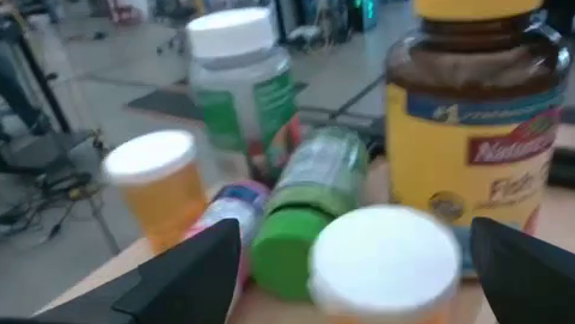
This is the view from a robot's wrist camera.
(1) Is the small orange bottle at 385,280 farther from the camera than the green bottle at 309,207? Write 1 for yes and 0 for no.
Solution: 0
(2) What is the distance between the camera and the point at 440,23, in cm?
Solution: 13.8cm
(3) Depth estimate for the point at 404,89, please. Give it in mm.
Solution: 146mm
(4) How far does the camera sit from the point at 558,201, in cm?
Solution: 42.1cm
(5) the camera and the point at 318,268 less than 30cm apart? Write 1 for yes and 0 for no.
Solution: 1
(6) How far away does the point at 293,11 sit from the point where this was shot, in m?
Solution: 4.563m
